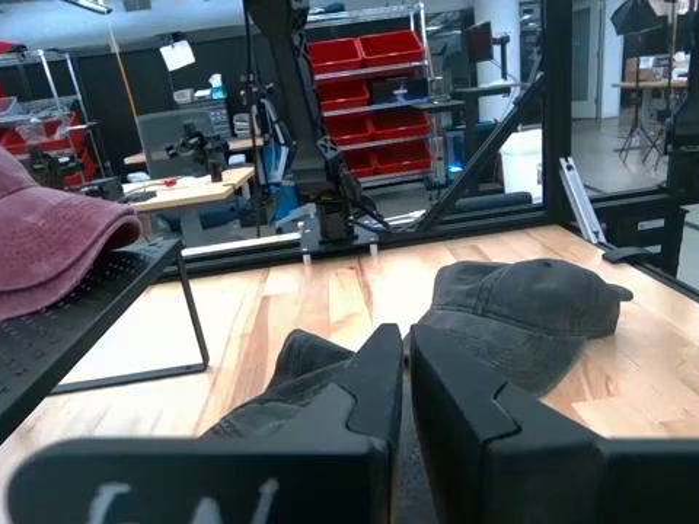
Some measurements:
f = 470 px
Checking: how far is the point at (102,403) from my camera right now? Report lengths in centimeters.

45.6 cm

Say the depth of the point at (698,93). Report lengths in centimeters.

71.2 cm

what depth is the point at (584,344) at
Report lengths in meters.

0.429 m

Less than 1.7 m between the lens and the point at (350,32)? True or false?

False

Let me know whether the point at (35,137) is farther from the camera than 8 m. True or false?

False

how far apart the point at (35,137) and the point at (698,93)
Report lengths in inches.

220.6 in

